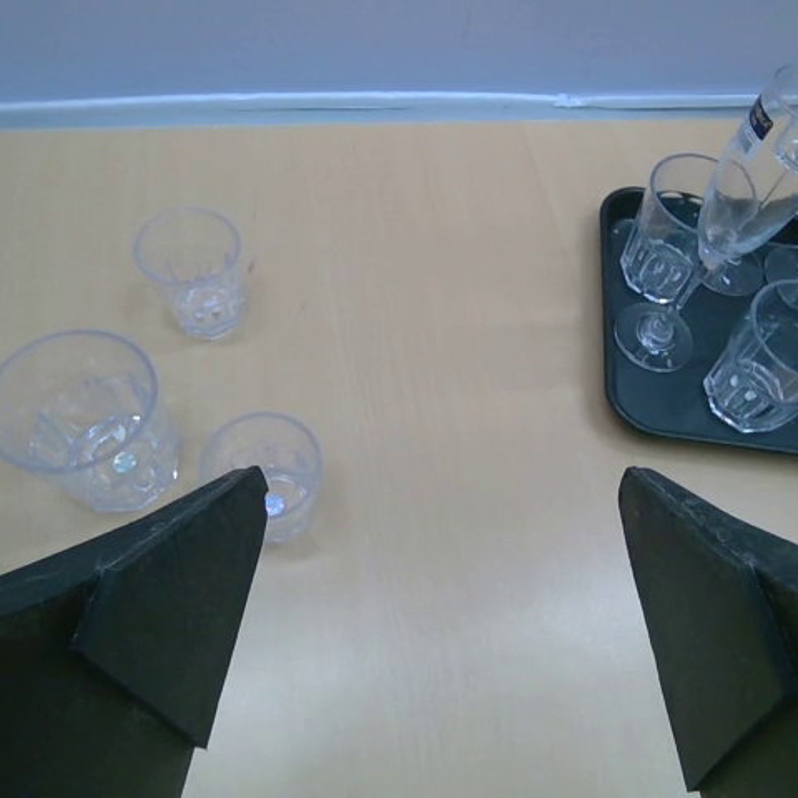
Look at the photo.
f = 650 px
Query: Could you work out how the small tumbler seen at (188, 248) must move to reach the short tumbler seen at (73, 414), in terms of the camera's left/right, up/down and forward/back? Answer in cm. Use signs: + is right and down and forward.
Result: -5.5, 11.4, -4.1
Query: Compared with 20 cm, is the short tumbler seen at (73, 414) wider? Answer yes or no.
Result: no
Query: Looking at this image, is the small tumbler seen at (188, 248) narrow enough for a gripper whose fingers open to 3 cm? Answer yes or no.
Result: no
